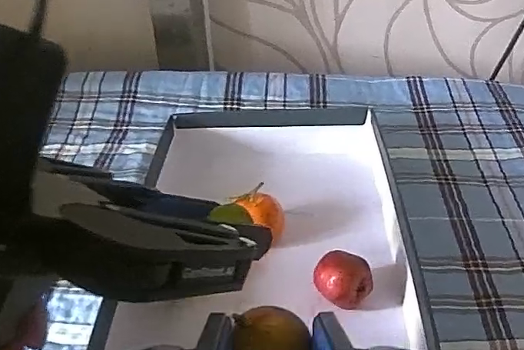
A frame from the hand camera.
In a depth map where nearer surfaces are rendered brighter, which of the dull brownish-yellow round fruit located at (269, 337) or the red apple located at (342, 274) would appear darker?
the red apple
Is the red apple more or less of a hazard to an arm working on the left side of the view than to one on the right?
less
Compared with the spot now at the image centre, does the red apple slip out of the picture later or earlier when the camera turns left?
earlier
